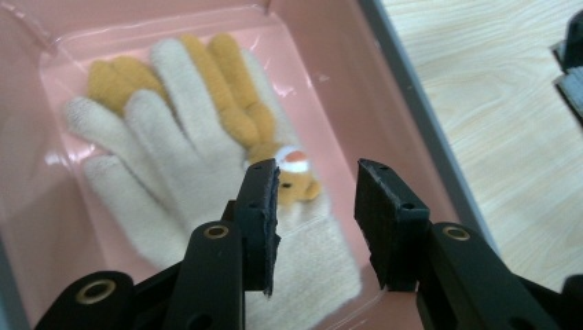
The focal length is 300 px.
Query: Compare the depth of point [176, 61] and point [459, 189]. Which is farther? Tell me briefly.
Result: point [176, 61]
Query: Compare the depth of point [360, 19] and point [366, 219]. Which is farther? Tell me briefly.
Result: point [360, 19]
Query: Compare the depth of point [219, 48] and point [123, 176]. Which is farther? Tell me briefly.
Result: point [219, 48]
Query: camera to point [153, 74] distance pls
Answer in m. Answer in a sentence.
Result: I'd estimate 0.185 meters.
